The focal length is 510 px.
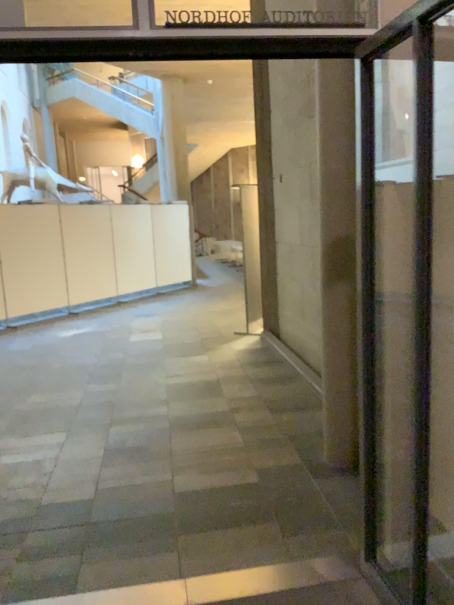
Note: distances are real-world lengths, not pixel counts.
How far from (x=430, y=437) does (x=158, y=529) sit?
1541 millimetres

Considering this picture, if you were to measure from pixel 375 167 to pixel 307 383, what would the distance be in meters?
2.98

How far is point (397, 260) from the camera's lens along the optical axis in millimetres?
1967

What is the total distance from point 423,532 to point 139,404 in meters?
2.94

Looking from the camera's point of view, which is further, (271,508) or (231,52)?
(271,508)

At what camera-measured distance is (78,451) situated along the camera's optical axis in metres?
3.50

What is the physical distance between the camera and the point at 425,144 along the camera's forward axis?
152 centimetres

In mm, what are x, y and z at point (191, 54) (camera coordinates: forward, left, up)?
(1820, 123, 864)

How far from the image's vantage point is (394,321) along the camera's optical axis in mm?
2018

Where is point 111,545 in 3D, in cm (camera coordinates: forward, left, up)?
(244, 55, -120)

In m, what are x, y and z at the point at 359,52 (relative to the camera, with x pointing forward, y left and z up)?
(1.87, -0.49, 0.90)

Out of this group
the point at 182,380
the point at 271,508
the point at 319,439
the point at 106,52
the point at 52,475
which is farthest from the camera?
the point at 182,380

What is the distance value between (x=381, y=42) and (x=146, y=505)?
2.46 meters

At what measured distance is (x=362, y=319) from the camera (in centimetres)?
223

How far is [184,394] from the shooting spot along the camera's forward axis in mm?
4523

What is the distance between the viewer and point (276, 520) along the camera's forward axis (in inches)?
102

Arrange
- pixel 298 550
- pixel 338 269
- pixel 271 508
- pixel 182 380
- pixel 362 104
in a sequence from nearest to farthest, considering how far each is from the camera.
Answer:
pixel 362 104
pixel 298 550
pixel 271 508
pixel 338 269
pixel 182 380

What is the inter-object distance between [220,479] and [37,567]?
42.9 inches

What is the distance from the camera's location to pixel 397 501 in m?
2.11

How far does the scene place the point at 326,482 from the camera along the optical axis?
2.92 meters

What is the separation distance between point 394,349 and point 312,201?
2.97 metres

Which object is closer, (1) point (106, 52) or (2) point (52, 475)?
(1) point (106, 52)

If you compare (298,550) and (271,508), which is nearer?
(298,550)
